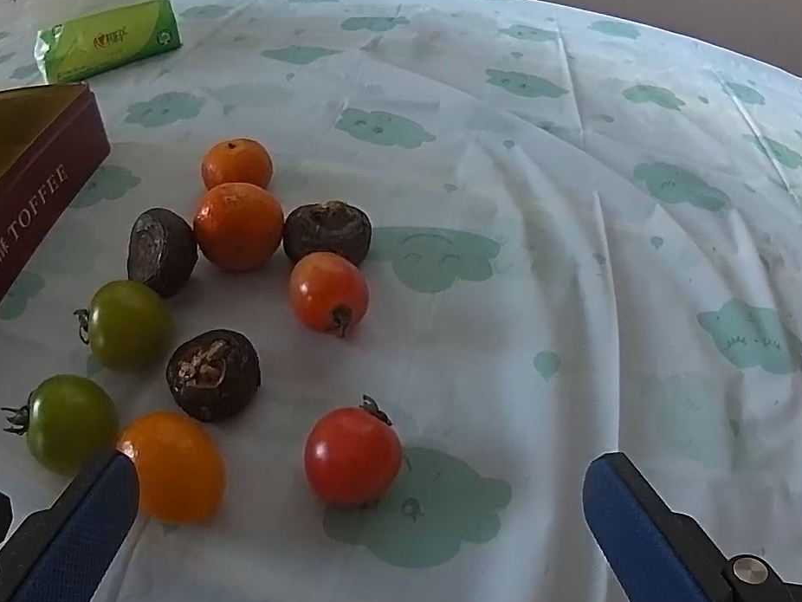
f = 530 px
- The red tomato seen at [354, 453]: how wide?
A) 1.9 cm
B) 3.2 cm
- B)
